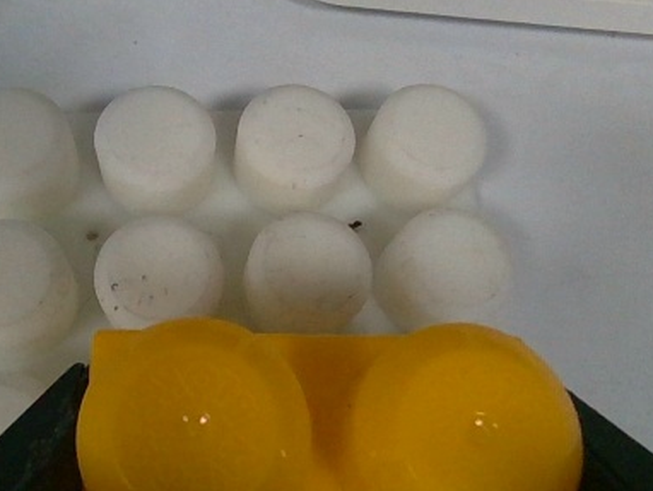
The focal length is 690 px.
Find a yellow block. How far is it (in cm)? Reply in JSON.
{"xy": [426, 447], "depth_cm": 7.4}
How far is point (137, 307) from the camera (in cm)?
13.4
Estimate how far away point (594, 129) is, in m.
0.193
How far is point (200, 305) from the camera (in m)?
0.137
